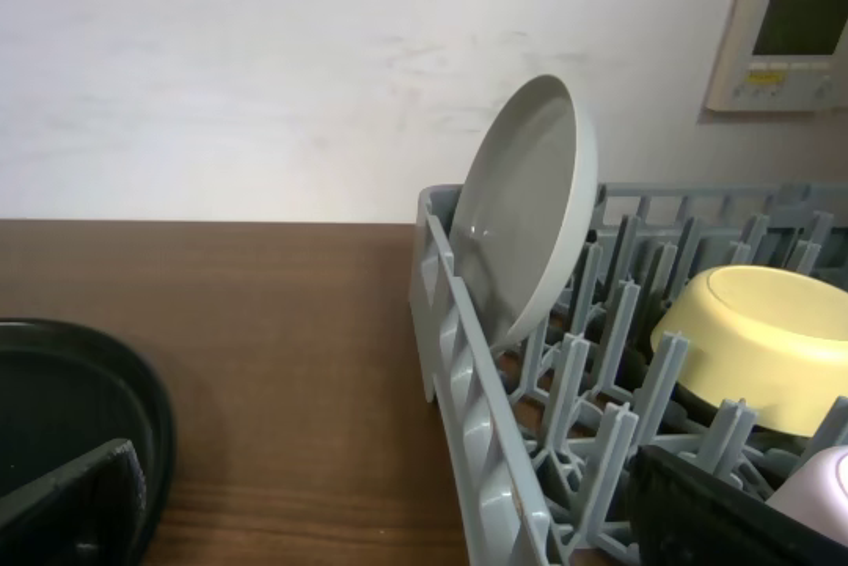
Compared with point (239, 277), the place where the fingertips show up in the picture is lower.
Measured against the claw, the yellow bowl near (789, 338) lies right.
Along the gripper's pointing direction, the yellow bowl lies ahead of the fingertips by 150 mm.
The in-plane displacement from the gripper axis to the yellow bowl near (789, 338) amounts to 205 mm right and 61 mm down.
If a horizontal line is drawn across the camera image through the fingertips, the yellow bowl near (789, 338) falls above it.
